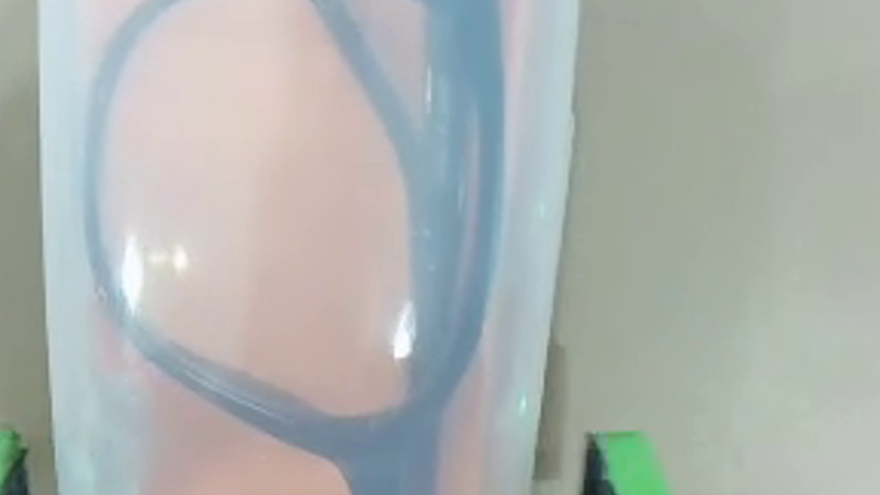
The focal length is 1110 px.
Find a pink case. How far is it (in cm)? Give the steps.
Location: (294, 325)
Edges: (47, 336), (548, 336)
Apparent span = 548 - 47 = 501 px
Physical span ~ 7.1 cm
Distance = focal length * physical span / apparent span = 1110 * 7.1 / 501 = 15.7 cm
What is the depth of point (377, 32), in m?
0.138
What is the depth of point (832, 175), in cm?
15.8
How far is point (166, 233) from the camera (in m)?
0.142
